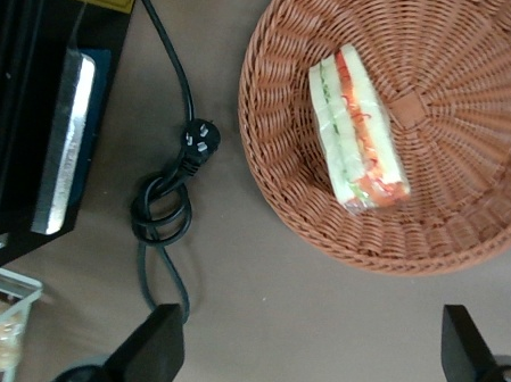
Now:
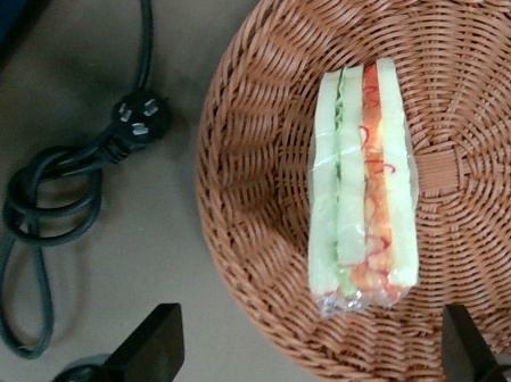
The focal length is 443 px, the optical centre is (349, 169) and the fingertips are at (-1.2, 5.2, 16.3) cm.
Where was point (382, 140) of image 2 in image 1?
[358, 100]
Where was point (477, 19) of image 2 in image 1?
out of view
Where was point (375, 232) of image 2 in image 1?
[367, 157]
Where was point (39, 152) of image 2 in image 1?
[142, 184]
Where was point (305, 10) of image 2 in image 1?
[282, 32]
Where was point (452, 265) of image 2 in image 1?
[441, 171]
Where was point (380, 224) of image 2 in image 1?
[368, 151]
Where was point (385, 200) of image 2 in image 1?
[368, 136]
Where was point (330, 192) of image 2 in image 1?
[334, 143]
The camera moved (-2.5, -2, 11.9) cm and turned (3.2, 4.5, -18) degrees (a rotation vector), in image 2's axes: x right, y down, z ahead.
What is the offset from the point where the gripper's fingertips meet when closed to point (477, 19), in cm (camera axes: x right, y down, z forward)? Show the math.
Same point in image 1: out of view, so can't triangulate
Depth ≈ 28.3 cm
Right of the camera = (x - centre x) · depth / focal length = (477 - 349) · 28.3 / 443 = 8.2 cm
Down from the camera = (y - centre y) · depth / focal length = (19 - 169) · 28.3 / 443 = -9.6 cm
Offset = (right, down, depth) - fingertips = (8.2, -9.6, 28.3) - (-1.2, 5.2, 16.3) = (9.4, -14.8, 12.0) cm
Would closing now pinch that exact spot? no
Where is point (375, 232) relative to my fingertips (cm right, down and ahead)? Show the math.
Same point in image 1: (367, 157)
Lens distortion: small
With the camera's turn undone = (367, 157) rotated by (-3.2, -4.5, 18) degrees = (332, 182)
Shift in y = 182 - 232 = -50 px
Pixels from centre = 182 - 169 = 13 px
Depth = (focal length · move down - pixels from centre · move ahead) / shift = (443 · (-2) - 13 · 11.9) / (-50) = (-886 - 154.7) / (-50) = -1040.7 / (-50) = 20.8 cm
Right of the camera = (x - centre x) · depth / focal length = (375 - 349) · 20.8 / 443 = 1.2 cm
Down from the camera = (y - centre y) · depth / focal length = (232 - 169) · 20.8 / 443 = 3.0 cm
Offset = (right, down, depth) - fingertips = (1.2, 3.0, 20.8) - (-1.2, 5.2, 16.3) = (2.4, -2.2, 4.5) cm
Would closing now pinch that exact spot? no
